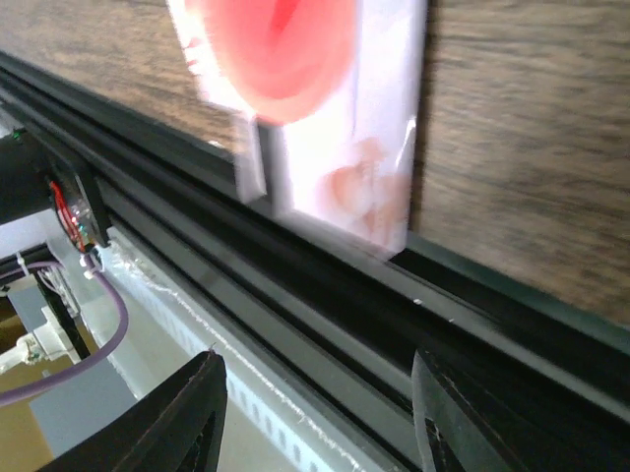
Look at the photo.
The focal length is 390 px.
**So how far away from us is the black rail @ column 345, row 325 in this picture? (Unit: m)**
0.12 m.

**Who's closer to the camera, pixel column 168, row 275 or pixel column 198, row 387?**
Pixel column 198, row 387.

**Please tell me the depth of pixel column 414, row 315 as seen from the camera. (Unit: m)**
0.11 m.

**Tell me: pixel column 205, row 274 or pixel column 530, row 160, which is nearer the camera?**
Pixel column 530, row 160.

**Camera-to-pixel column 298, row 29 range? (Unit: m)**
0.08 m.

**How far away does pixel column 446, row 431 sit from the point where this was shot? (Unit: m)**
0.08 m.

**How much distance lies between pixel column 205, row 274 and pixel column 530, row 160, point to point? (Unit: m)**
0.15 m.

